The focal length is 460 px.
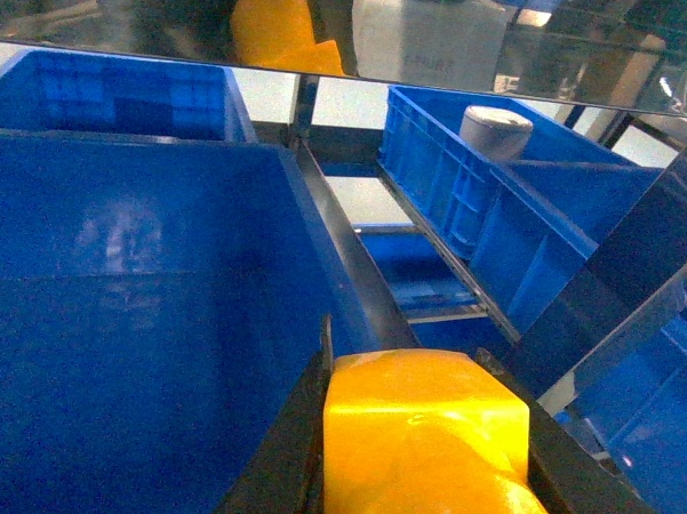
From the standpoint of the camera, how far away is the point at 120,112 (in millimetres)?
844

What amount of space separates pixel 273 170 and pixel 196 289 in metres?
0.171

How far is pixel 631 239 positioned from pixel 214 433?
0.363m

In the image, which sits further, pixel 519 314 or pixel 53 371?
pixel 519 314

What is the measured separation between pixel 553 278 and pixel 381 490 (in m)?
0.520

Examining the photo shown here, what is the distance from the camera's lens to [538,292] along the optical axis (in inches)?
21.75

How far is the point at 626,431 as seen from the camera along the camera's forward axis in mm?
441

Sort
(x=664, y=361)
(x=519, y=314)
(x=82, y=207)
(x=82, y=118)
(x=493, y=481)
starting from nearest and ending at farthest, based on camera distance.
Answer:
(x=493, y=481) < (x=664, y=361) < (x=82, y=207) < (x=519, y=314) < (x=82, y=118)

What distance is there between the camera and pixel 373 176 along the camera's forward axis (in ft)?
3.503

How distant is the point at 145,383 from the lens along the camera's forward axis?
44.1 centimetres

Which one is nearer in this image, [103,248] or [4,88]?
[103,248]

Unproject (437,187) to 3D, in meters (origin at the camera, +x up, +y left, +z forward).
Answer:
(0.120, -0.162, 0.798)

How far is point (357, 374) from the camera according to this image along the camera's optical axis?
8.2 cm

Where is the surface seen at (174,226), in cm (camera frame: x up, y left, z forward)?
(3.5, 19.5, 53.4)

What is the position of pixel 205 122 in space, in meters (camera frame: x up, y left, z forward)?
(0.259, 0.266, 0.896)

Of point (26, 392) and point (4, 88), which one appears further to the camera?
point (4, 88)

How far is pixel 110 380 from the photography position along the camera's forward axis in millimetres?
437

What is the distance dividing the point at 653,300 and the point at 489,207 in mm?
443

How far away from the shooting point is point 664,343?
39.8 cm

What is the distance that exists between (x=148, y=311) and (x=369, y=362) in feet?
1.574

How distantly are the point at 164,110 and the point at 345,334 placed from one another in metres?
0.726

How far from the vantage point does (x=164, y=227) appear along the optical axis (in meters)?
0.532

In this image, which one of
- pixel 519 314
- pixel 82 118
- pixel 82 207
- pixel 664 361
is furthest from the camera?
pixel 82 118
